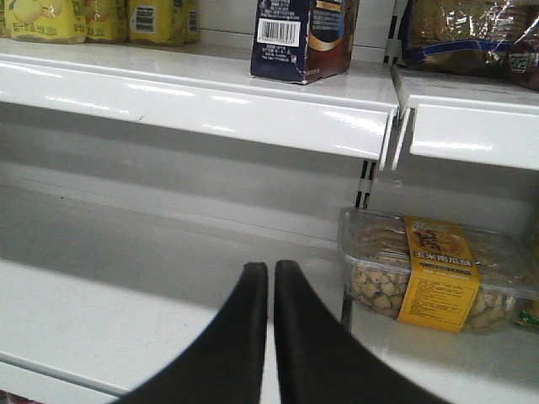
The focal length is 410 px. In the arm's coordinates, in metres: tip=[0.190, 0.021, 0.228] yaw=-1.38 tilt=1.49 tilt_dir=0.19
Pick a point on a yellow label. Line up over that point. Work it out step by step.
Yellow label: pixel (434, 279)
Spot straight below the gripper: below the image
Gap right in the image ≈ 0.202 m
Gap up in the image ≈ 0.280 m
Image right, in the arm's axes = (cos(yaw), sin(yaw)) = (cos(-1.38), sin(-1.38)) = (0.190, -0.982)
Image up, in the arm's axes = (-sin(yaw), cos(yaw)) = (0.982, 0.190)
Move = gap right × image right + gap up × image up = 0.202 × (0.190, -0.982) + 0.280 × (0.982, 0.190) = (0.313, -0.145) m
New position = tip + move = (0.190, 0.021) + (0.313, -0.145) = (0.503, -0.124) m
Distance to move = √(0.313² + (-0.145)²) = 0.345 m
Lined up before the move (within 0.02 m)? 0.345 ≥ 0.02, so no
